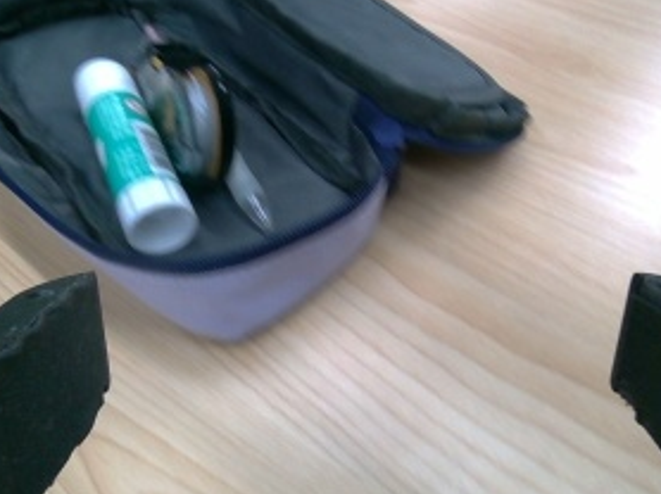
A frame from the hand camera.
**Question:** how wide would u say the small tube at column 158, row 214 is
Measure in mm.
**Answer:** 24 mm, roughly.

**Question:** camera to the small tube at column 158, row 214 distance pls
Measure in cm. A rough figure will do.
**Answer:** It's 18 cm away.

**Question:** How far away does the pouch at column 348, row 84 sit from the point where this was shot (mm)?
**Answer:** Roughly 221 mm.

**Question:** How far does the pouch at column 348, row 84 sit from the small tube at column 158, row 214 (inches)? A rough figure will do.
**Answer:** Straight line: 4 in.

